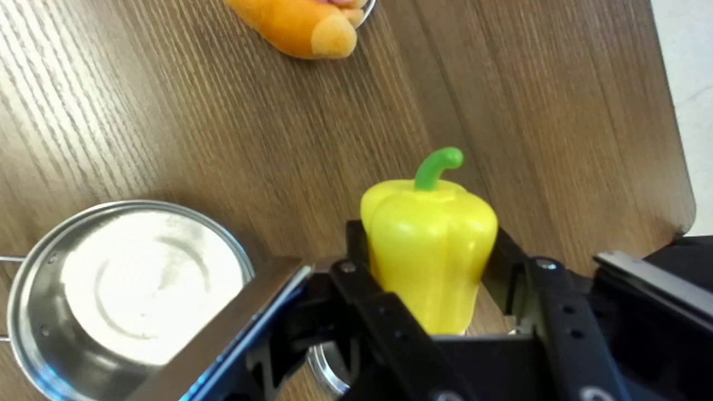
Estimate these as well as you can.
### Check whether the distance from the camera to the yellow pepper at (431, 251) exceeds 10 inches. (yes/no)
no

### At what distance from the camera does the spot at (411, 97) appear?
8.9 inches

### The spot at (29, 335) — depth?
6.8 inches

### How do the spot at (516, 107) and the spot at (235, 198) compare, which is closer to the camera?
the spot at (235, 198)

### Can you measure the spot at (396, 104) to the yellow pepper at (431, 251)?
4.2 inches

